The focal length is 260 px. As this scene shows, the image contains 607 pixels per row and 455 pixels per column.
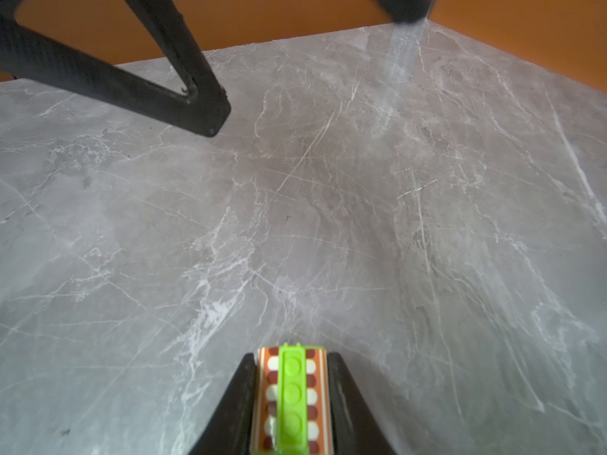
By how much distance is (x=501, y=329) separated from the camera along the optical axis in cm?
13.6

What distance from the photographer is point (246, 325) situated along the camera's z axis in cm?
12.8

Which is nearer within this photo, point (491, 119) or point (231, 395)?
point (231, 395)

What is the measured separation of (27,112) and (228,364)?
0.983ft

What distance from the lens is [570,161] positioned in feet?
0.740

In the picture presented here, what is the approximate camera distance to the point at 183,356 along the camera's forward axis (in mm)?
118

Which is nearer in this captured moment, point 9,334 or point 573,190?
point 9,334

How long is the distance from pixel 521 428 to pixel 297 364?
0.101 meters

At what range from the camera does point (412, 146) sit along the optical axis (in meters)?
0.226

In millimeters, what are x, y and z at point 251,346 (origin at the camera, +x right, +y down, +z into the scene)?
(-25, 53, 122)

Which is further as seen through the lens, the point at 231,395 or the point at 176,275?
the point at 176,275

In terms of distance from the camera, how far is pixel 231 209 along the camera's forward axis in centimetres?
17.2

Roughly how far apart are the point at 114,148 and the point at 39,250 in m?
0.094

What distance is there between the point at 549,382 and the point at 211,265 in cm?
17.2

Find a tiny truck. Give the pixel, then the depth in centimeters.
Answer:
[293,393], 8.3 centimeters

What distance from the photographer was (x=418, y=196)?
19.0cm

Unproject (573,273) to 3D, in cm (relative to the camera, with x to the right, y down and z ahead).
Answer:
(15.8, 2.5, 15.9)

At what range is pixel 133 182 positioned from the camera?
0.594ft
